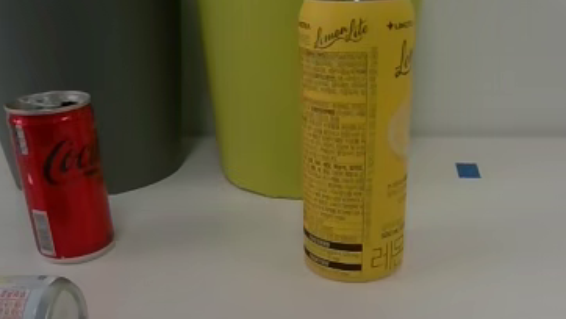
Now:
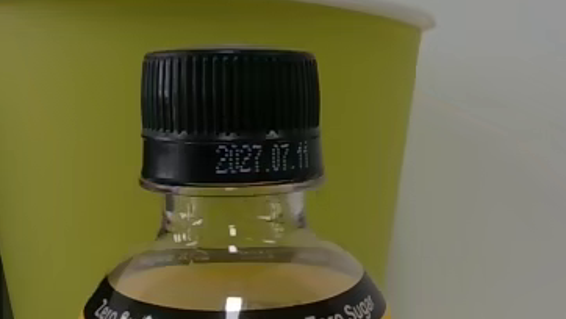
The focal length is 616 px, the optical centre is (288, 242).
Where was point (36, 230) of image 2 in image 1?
[236, 4]
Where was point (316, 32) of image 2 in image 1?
out of view
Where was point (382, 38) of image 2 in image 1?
out of view
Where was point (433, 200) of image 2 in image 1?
[453, 5]
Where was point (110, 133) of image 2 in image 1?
out of view
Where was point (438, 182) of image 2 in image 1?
out of view
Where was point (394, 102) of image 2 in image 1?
out of view
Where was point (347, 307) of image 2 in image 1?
out of view
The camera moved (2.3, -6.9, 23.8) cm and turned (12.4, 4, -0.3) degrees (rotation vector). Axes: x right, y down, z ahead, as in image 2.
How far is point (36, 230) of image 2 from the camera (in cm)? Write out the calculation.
Same point in image 1: (236, 4)
Lens distortion: small
Corrected for the turn = (236, 4) rotated by (-12.4, -4, 0.3) degrees = (197, 146)
Disparity in x = 197 − 36 = 161 px
Pixels from centre = 197 − 288 = -91 px
Depth = (focal length × move right − pixels from centre × move ahead) / disparity = (616 × 2.3 − (-91) × 23.8) / 161 = (1416.8 − (-2165.8)) / 161 = 3582.6 / 161 = 22.3 cm
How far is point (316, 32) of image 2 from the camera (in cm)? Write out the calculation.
Same point in image 1: out of view, so can't triangulate
Depth ≈ 19.9 cm
